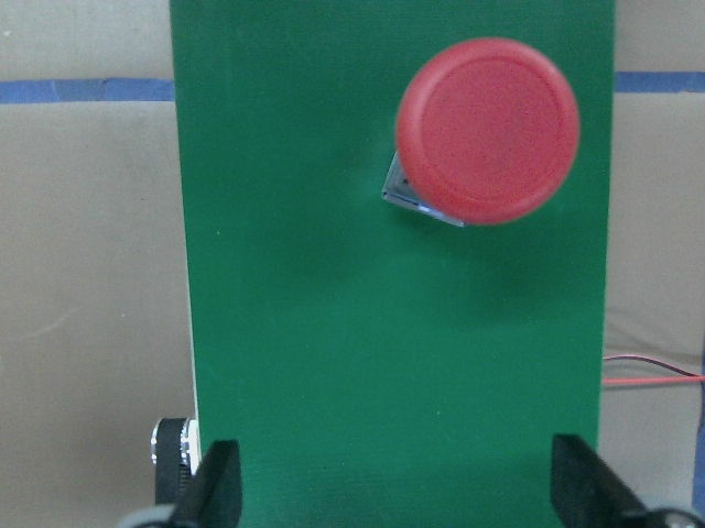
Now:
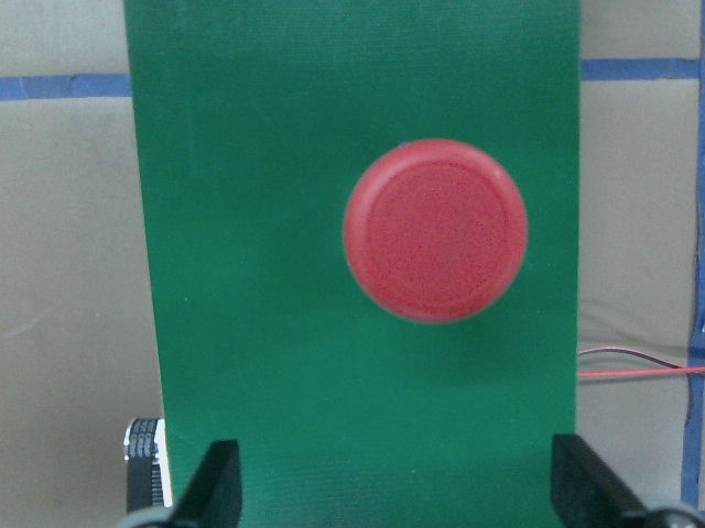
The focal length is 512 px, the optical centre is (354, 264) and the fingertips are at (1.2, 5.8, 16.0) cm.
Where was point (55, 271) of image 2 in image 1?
[83, 271]
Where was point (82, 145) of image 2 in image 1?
[112, 148]
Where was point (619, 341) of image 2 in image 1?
[637, 349]
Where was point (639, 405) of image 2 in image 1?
[654, 412]
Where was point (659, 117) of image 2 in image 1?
[680, 128]
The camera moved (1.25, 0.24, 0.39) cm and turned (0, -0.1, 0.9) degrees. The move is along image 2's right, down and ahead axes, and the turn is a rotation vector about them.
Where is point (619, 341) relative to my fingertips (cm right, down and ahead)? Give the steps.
Same point in image 1: (637, 349)
Lens distortion: small
Without the rotation = (637, 349) rotated by (0, 0.1, -0.9) degrees = (639, 345)
Disparity in x = 639 − 619 = 20 px
Pixels from centre = 639 − 354 = 285 px
Depth = (focal length × move right − pixels from centre × move ahead) / disparity = (512 × 1.25 − 285 × 0.39) / 20 = (640 − 111.15) / 20 = 528.85 / 20 = 26.4 cm
Right of the camera = (x − centre x) × depth / focal length = (619 − 354) × 26.4 / 512 = 13.7 cm
Down from the camera = (y − centre y) × depth / focal length = (341 − 264) × 26.4 / 512 = 4.0 cm
From the fingertips = (right, down, depth) − fingertips = (13.7, 4.0, 26.4) − (1.2, 5.8, 16.0) = (12.5, -1.8, 10.4) cm
Between the fingers? no
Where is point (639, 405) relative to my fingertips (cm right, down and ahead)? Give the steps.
Same point in image 1: (654, 412)
Lens distortion: small, but the shift is too small to rely on once the turn is undone
Depth ≈ 26.8 cm
Right of the camera = (x − centre x) × depth / focal length = (639 − 354) × 26.8 / 512 = 14.9 cm
Down from the camera = (y − centre y) × depth / focal length = (405 − 264) × 26.8 / 512 = 7.4 cm
From the fingertips = (right, down, depth) − fingertips = (14.9, 7.4, 26.8) − (1.2, 5.8, 16.0) = (13.7, 1.6, 10.8) cm
Between the fingers? no
